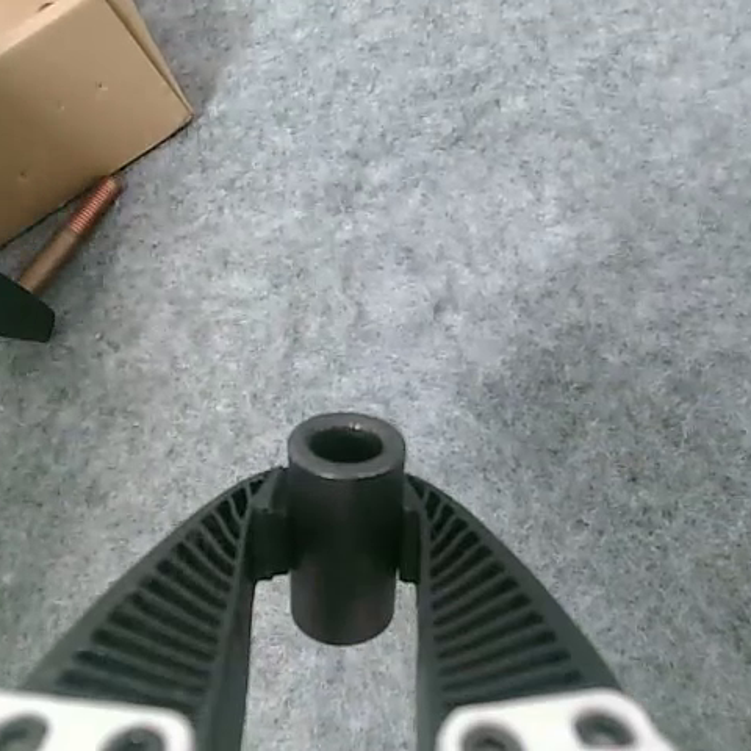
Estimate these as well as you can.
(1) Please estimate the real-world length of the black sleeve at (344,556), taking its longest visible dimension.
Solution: 4.2 cm.
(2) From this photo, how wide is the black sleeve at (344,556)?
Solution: It's about 2.6 cm across.
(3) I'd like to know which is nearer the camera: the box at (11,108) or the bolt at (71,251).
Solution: The box is in front.
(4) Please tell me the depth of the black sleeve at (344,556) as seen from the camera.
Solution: Roughly 11.7 cm from the viewpoint.
